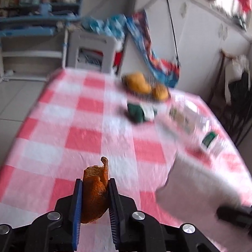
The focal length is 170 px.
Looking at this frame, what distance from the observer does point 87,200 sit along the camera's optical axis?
10.2 cm

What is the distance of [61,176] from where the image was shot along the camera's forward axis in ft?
0.635

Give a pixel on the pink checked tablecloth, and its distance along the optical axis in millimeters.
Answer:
(83,139), 259 millimeters

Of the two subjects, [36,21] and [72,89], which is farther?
[36,21]

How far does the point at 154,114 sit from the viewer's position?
35.9 cm

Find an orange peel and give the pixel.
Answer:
(95,193)

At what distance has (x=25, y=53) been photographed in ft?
3.587

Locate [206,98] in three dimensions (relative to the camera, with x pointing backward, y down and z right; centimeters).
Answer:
(-151.5, -27.7, 80.6)

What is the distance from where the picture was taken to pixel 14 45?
3.664 ft

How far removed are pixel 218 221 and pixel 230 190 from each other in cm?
3.4

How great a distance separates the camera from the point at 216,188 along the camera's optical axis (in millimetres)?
134

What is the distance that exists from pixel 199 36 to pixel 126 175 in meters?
1.379

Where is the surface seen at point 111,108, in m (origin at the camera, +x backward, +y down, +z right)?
(-0.358, -0.037, -0.030)

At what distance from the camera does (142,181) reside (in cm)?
22.8

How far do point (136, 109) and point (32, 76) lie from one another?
1.296 metres

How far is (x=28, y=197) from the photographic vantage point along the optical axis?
154 mm

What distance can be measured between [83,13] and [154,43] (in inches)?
24.36

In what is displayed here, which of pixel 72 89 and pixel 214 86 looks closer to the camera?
pixel 72 89

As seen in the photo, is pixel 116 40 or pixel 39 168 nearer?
pixel 39 168
